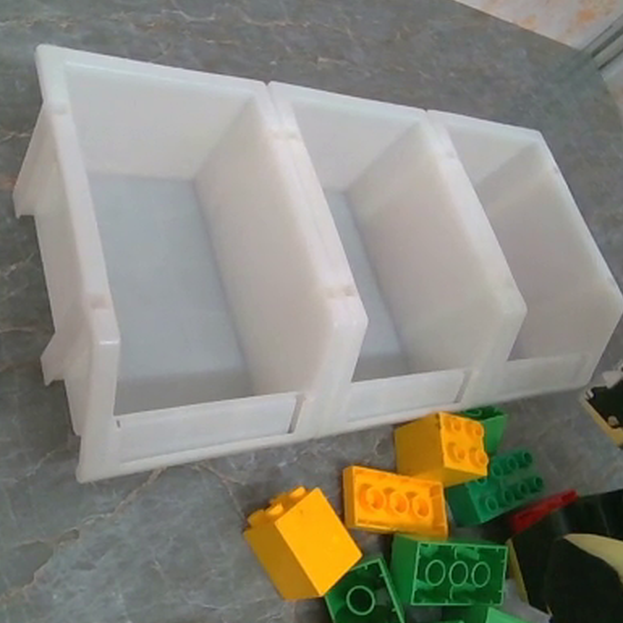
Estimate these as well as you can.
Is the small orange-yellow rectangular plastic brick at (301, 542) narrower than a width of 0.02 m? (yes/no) No.
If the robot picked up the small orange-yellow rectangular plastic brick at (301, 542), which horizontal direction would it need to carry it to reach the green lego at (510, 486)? right
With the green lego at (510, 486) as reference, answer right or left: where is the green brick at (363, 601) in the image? left
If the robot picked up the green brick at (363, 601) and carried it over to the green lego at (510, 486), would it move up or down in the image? up
